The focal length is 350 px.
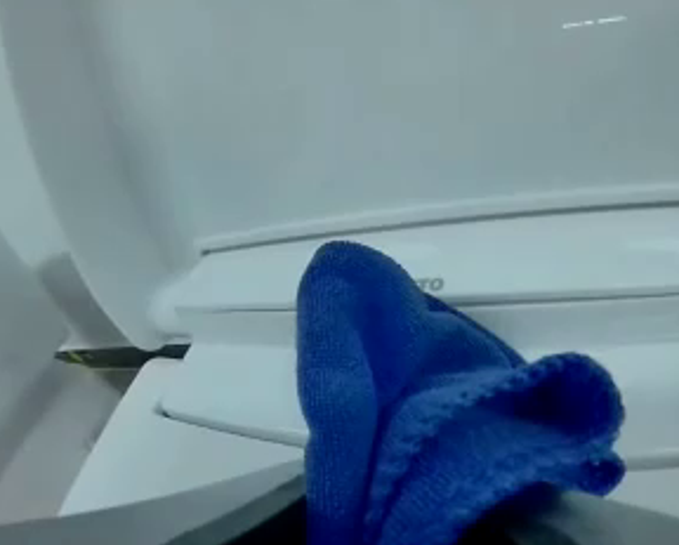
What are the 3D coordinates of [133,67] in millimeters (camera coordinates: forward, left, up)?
(176, 121, 118)

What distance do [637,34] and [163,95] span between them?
22.4 cm

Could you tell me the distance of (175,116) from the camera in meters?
0.182

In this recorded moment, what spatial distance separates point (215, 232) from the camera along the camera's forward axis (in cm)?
21.2

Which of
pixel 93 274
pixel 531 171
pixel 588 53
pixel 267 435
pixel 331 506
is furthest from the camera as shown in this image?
pixel 93 274

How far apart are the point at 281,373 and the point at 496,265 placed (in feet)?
0.372

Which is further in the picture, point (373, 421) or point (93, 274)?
point (93, 274)

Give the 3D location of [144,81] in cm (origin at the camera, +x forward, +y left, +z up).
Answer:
(17.8, 11.3, 10.9)

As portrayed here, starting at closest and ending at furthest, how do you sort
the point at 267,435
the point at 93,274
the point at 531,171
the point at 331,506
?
the point at 331,506 < the point at 531,171 < the point at 267,435 < the point at 93,274

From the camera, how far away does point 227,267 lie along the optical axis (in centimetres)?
20.6

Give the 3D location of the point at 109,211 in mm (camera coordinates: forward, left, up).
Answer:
(198, 141, 38)

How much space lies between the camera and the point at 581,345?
0.120 m

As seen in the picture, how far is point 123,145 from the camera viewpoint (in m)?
0.198

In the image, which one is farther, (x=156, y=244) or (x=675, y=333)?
(x=156, y=244)

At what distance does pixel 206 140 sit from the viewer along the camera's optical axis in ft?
0.600

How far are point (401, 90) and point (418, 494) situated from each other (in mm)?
141

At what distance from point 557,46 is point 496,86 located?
0.028 meters

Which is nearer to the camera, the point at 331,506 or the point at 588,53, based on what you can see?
the point at 331,506

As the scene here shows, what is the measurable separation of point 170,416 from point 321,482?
0.146m

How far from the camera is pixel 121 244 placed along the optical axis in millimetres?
205

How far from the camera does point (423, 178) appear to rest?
0.497 feet

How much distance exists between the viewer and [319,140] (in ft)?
0.527

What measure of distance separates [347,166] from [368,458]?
4.99 inches
